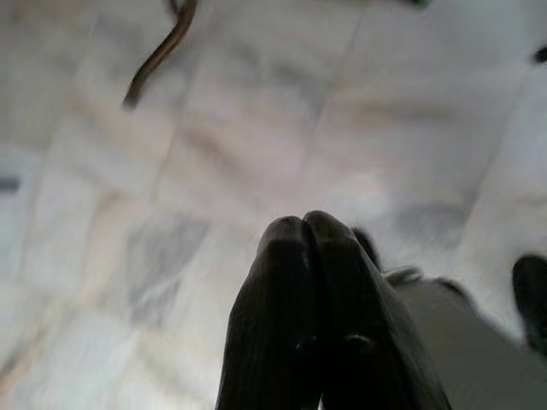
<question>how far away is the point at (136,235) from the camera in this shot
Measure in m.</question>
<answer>I'd say 0.738 meters.</answer>
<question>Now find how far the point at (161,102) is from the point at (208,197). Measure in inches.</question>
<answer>approx 9.9 inches</answer>
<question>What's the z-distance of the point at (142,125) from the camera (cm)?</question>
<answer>I'd say 77.6 centimeters.</answer>
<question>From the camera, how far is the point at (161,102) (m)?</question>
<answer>It's 0.772 meters away.</answer>
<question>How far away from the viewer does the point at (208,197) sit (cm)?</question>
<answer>I'd estimate 71.2 centimeters.</answer>
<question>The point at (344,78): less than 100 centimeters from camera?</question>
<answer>yes</answer>
